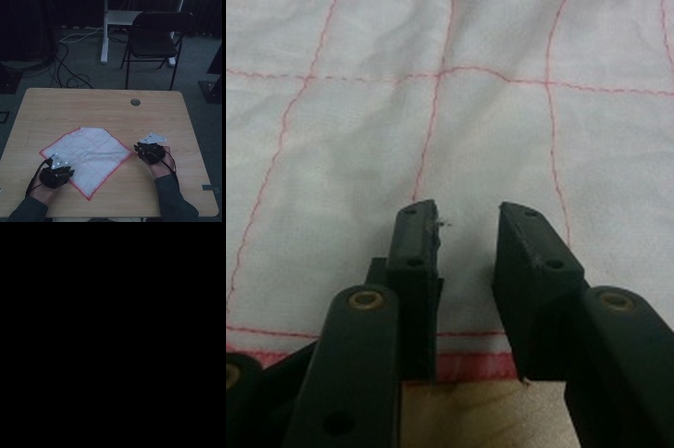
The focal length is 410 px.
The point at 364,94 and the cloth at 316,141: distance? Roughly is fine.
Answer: about 3 centimeters
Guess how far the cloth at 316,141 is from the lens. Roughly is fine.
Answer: about 15 centimeters
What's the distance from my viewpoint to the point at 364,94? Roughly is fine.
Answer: about 16 centimeters
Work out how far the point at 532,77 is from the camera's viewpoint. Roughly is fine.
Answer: about 16 centimeters
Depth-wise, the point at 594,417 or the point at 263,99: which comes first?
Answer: the point at 594,417
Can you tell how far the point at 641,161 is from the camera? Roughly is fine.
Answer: about 15 centimeters
